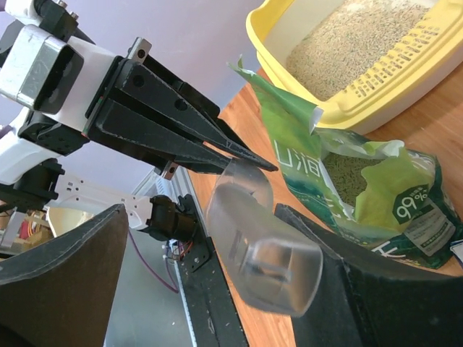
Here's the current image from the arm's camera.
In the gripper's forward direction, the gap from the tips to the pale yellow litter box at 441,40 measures 11.8 inches.
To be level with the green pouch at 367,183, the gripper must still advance 3.2 inches.
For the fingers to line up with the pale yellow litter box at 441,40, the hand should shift 12.2 inches to the right.
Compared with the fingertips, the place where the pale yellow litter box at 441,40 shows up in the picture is higher.
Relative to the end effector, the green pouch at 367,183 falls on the right.
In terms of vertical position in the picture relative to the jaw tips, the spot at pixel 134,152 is further up.
